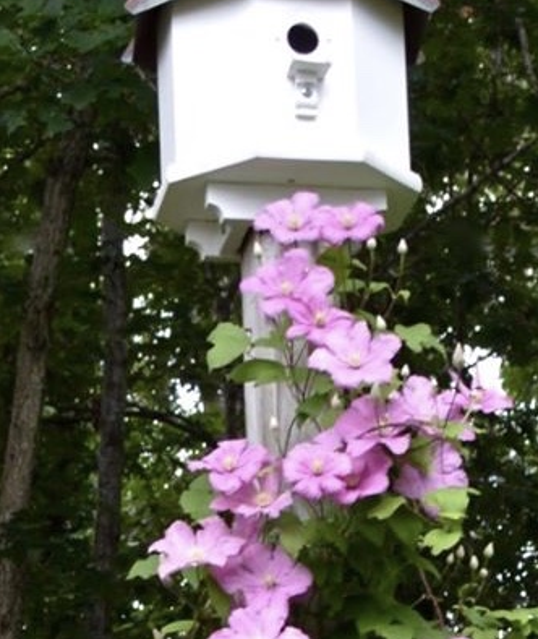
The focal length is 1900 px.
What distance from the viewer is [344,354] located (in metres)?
2.56

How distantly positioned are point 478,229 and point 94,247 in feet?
6.94

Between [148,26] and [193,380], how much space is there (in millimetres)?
5920

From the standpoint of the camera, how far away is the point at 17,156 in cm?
734

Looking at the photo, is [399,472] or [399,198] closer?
[399,472]

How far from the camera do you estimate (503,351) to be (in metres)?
7.19

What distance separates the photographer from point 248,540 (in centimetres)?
260

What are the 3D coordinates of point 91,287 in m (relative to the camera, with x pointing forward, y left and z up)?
(8.72, 0.81, 0.14)

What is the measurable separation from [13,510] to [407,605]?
349 centimetres

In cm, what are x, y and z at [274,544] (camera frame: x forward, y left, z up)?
(262, -1, -31)

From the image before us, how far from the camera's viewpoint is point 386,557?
2.59 metres

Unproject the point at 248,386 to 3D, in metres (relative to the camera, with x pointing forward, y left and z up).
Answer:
(2.79, 0.03, -0.10)

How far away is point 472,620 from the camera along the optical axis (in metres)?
2.61

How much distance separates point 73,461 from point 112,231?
4.15 ft

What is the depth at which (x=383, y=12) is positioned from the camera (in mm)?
3217

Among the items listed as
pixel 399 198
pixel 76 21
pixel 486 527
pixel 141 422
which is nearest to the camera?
pixel 399 198

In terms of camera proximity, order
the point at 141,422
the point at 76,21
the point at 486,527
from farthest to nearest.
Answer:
the point at 141,422 > the point at 486,527 > the point at 76,21

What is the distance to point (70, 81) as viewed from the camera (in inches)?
199

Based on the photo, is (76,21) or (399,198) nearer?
(399,198)

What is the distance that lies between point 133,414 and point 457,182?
1736mm

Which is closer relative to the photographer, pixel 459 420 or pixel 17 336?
pixel 459 420

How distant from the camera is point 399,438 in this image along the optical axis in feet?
8.32

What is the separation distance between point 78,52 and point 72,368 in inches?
159
